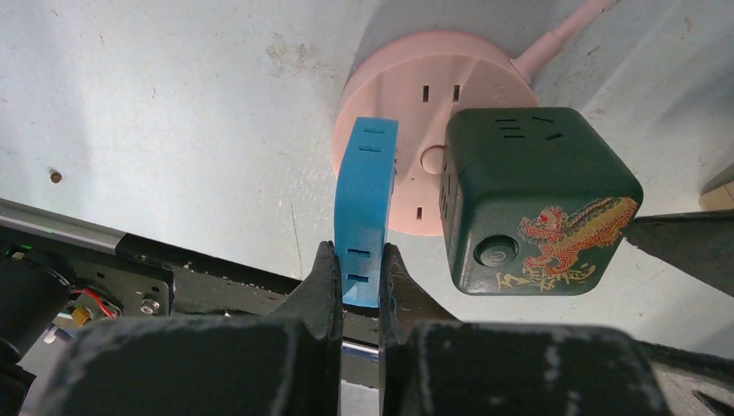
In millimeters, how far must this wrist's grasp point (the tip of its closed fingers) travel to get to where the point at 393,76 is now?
73

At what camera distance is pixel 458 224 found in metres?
0.13

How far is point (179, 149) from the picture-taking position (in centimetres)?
21.6

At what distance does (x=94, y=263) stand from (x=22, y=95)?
12.9 centimetres

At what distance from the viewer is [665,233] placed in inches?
6.85

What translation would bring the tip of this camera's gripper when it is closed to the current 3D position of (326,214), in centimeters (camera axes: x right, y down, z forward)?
(-2.6, -1.4, 9.4)

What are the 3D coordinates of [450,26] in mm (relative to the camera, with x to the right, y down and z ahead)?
(36, -81, 165)

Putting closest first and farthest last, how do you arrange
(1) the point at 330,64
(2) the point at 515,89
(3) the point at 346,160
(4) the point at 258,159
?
(3) the point at 346,160, (2) the point at 515,89, (1) the point at 330,64, (4) the point at 258,159

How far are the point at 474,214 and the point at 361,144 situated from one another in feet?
0.14

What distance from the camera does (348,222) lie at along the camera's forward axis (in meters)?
0.12

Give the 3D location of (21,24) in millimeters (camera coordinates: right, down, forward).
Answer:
(-164, -87, 174)

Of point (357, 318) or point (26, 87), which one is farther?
point (357, 318)

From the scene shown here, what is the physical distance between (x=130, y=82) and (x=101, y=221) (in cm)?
11.9

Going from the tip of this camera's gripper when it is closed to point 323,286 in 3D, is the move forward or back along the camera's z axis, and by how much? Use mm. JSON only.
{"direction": "back", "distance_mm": 51}

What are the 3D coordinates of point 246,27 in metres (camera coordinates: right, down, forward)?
(-0.057, -0.083, 0.170)

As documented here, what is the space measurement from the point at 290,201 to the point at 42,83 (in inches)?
5.60

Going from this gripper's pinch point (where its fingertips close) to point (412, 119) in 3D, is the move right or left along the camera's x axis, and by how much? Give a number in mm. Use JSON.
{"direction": "right", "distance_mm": 21}

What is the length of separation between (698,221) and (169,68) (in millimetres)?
258

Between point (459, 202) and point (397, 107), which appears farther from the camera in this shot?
point (397, 107)

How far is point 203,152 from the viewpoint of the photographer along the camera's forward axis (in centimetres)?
21.6

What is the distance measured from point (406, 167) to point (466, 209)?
0.06 metres

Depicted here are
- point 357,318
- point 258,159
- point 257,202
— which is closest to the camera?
point 258,159

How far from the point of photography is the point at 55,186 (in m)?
0.24

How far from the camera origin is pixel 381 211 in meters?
0.11

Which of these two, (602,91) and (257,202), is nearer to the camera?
(602,91)

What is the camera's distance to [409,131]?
166mm

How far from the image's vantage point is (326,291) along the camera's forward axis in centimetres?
9.4
